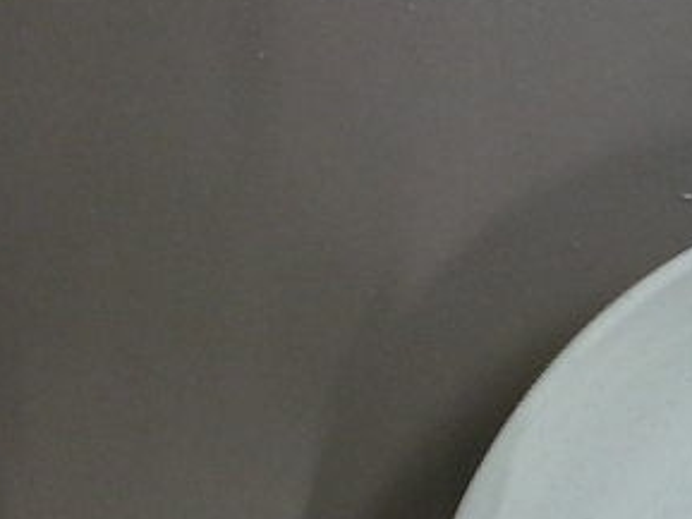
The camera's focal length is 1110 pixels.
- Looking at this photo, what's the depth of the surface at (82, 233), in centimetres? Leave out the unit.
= 19.5
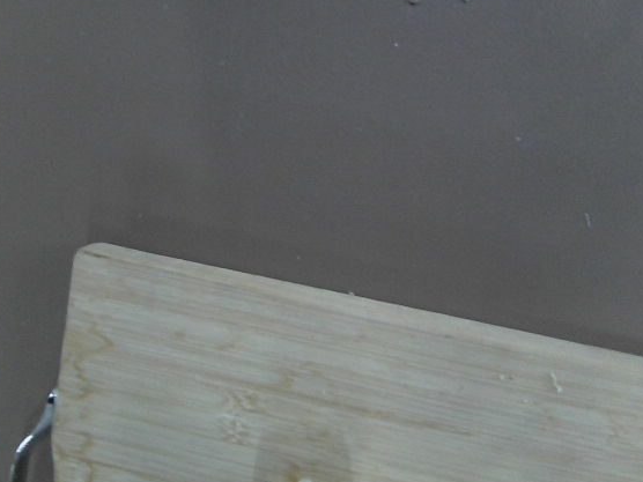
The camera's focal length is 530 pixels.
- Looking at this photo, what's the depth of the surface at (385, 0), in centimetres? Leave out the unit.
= 19.5
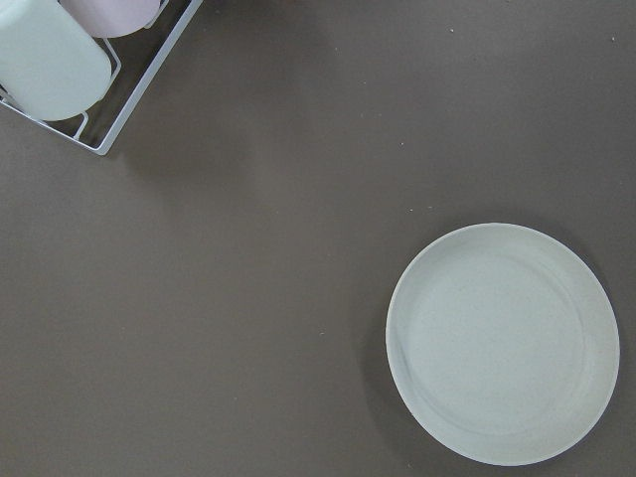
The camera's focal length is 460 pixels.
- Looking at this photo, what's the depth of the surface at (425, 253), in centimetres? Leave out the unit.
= 40.4
